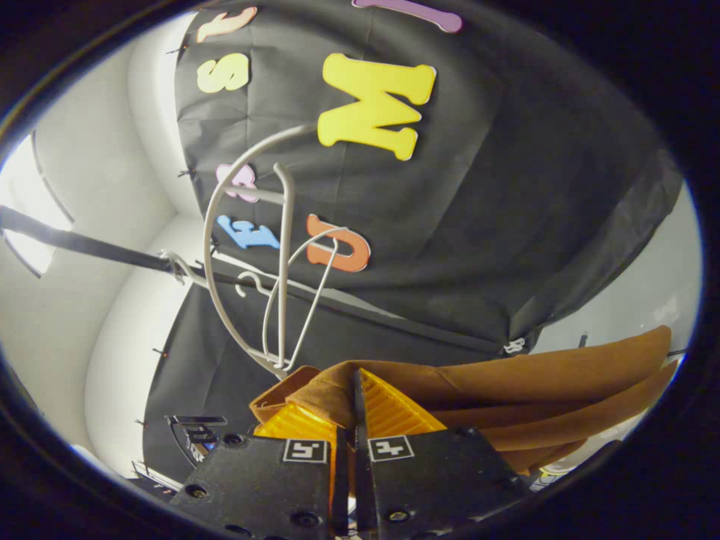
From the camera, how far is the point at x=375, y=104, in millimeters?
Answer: 486 mm
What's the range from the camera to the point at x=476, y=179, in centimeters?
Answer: 58.9 cm
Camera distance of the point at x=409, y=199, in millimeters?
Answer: 698 mm
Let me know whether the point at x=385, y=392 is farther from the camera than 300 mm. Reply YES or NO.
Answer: NO
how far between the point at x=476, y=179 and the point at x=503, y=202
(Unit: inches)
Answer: 4.8 in
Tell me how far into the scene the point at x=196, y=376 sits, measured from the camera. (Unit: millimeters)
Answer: 1125 mm
